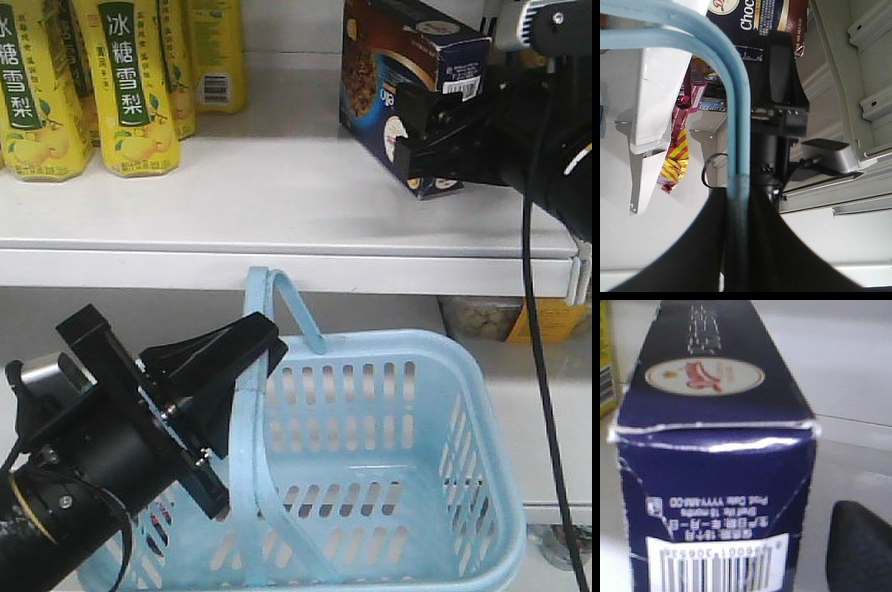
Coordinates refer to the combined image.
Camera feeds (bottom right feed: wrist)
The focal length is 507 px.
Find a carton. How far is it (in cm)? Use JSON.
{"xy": [713, 524], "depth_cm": 10.7}
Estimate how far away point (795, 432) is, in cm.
10.3
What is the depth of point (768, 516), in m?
0.107
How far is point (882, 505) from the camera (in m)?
0.302
